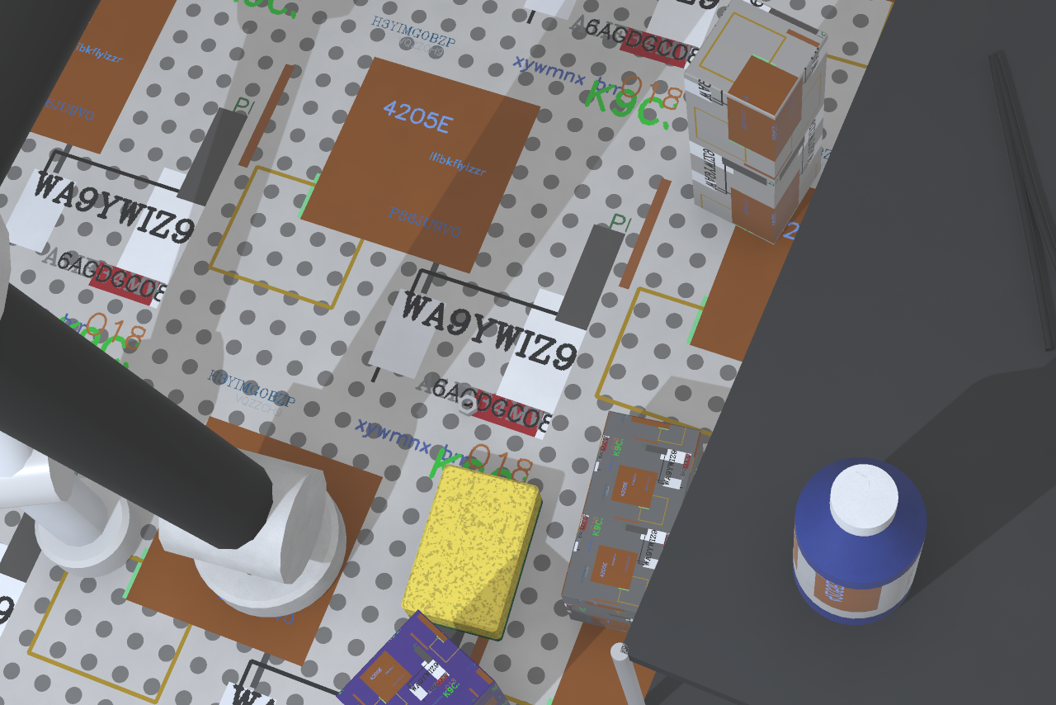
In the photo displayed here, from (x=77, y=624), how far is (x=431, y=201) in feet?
1.308

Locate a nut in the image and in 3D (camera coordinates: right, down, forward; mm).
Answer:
[468, 399], at (-43, 34, 1425)

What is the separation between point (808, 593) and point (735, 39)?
436mm

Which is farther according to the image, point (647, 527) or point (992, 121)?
point (647, 527)

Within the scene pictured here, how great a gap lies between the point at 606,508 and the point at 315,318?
286mm

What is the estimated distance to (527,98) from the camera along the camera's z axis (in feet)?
4.953

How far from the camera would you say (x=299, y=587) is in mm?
1358

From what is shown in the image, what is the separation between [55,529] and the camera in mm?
1346

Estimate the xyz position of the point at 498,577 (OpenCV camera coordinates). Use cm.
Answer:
(-2.0, 15.2, 134.7)

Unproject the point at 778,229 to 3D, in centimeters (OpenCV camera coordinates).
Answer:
(17.9, -8.8, 143.1)

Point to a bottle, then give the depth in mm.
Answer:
(857, 540), 905 mm

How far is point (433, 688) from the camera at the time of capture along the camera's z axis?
4.023 ft

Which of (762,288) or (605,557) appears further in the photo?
(762,288)

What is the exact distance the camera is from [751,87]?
4.161 ft

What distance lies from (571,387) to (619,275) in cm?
9.2

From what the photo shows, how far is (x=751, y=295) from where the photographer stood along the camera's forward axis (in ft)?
4.701

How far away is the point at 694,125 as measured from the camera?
4.394ft

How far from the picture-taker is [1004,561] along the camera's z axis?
100.2cm

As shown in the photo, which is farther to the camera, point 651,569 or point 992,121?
point 651,569
